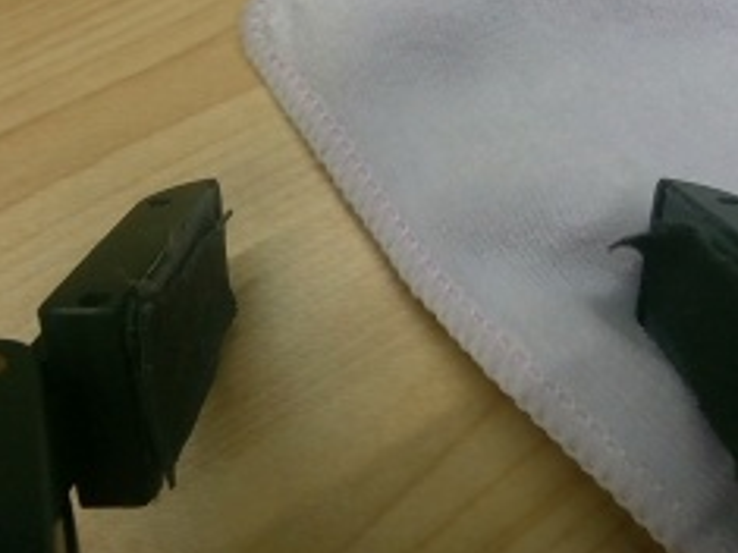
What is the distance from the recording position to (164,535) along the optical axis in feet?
0.325

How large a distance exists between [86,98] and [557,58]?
0.271 ft

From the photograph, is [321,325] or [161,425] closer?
[161,425]

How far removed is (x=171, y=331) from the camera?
7.4cm

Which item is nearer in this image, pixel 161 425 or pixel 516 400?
pixel 161 425

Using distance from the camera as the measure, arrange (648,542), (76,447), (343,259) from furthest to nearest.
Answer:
(343,259), (648,542), (76,447)

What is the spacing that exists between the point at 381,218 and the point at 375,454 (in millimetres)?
35

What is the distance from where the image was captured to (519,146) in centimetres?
10.5

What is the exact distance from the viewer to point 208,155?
0.117 m

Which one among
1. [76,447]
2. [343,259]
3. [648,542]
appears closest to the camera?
[76,447]

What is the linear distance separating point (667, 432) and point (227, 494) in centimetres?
6.2

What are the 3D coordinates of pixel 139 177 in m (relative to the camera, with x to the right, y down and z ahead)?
(-0.039, -0.017, 0.116)

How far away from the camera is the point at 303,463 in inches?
4.03

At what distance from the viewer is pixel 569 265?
0.099 metres

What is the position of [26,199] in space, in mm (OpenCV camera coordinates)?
(-57, -13, 115)

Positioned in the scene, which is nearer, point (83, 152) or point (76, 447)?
point (76, 447)

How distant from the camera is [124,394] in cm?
6.8

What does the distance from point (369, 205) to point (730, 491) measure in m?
0.063

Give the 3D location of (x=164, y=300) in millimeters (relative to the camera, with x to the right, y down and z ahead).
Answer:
(-21, 2, 73)

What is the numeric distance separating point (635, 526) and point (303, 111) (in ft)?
0.262

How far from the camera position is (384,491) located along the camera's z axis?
0.101 m

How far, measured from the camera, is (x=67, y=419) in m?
0.069
